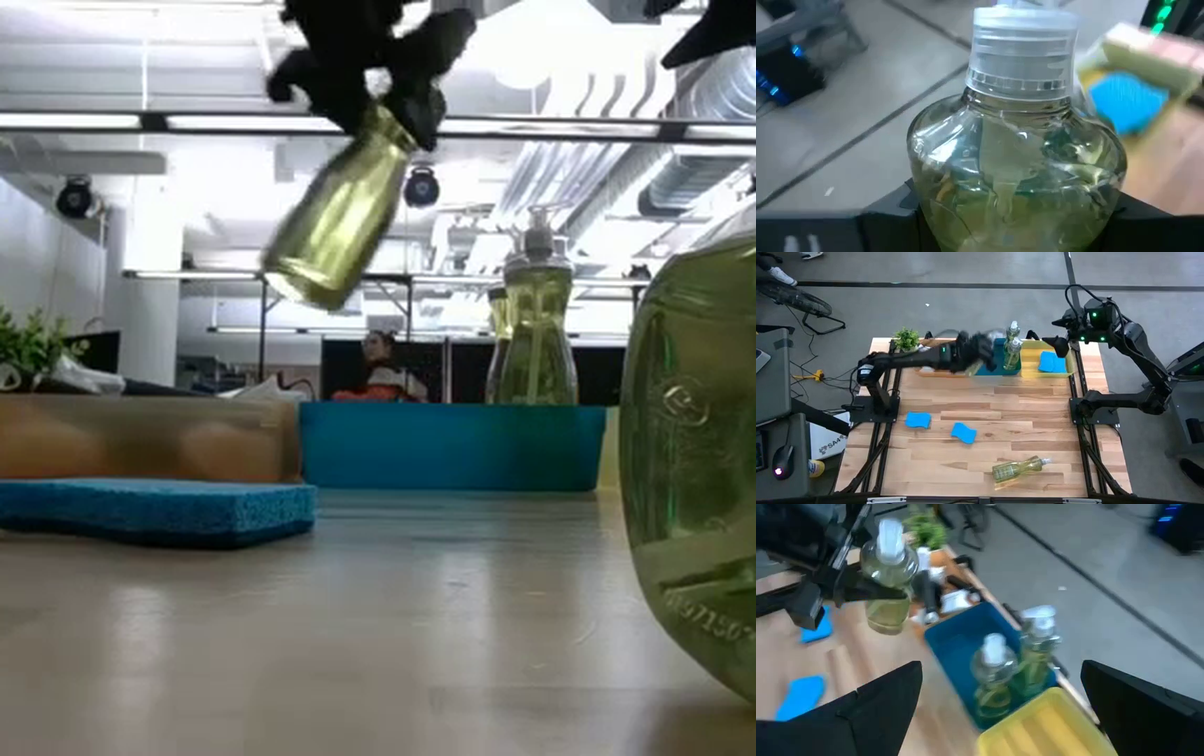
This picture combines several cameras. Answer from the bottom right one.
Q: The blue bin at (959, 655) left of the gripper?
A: Yes
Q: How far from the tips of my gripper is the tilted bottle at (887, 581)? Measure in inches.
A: About 8.1 inches
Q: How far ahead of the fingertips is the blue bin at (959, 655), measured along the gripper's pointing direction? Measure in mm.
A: About 397 millimeters
